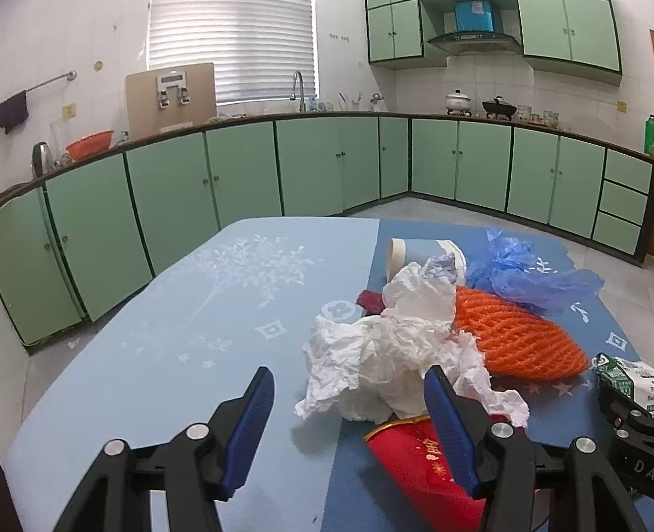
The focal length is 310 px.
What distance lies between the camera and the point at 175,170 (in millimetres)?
1364

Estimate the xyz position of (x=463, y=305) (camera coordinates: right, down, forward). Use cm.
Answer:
(8.5, 2.4, 17.4)

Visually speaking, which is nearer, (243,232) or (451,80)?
(243,232)

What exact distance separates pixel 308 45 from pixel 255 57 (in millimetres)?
527

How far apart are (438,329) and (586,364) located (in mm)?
156

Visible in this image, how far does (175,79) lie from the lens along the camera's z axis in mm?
1340

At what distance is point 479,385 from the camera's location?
130 mm

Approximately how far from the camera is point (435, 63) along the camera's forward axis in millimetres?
2338

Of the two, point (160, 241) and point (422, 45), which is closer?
point (160, 241)

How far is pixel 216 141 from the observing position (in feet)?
4.776

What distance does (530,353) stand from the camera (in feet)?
0.503

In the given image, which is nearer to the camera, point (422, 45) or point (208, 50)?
point (208, 50)

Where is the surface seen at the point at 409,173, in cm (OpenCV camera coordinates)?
(74.0, -85.4, 262.2)

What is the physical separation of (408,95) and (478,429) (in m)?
3.427

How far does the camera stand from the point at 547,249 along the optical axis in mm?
381

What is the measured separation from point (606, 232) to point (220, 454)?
2.384 m

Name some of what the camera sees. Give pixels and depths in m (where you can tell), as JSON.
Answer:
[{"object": "red paper cup", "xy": [423, 469], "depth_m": 0.109}, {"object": "blue plastic bag", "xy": [526, 271]}, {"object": "orange foam net", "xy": [517, 336]}, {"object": "crumpled white paper", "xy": [389, 366], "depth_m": 0.142}, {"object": "green-and-white carton", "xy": [646, 385]}]

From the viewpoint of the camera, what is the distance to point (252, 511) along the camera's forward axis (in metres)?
0.120
